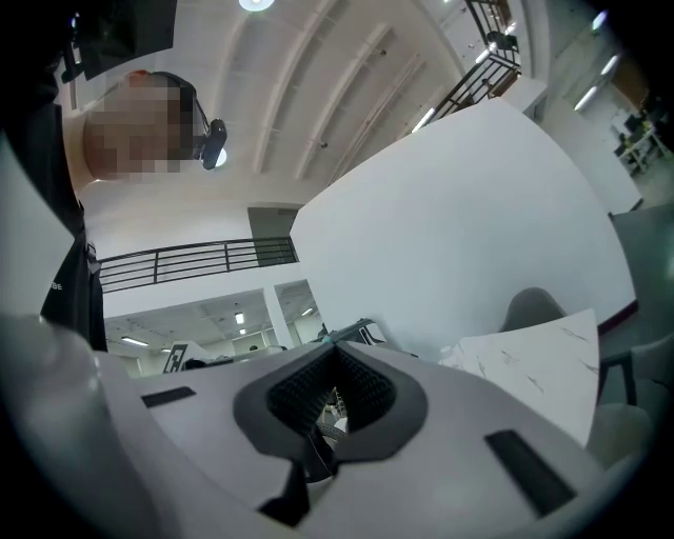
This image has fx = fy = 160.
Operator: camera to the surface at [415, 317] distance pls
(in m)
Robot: 1.56m
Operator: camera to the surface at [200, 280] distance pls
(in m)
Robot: 2.43m
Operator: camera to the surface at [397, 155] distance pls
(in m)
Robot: 1.41m
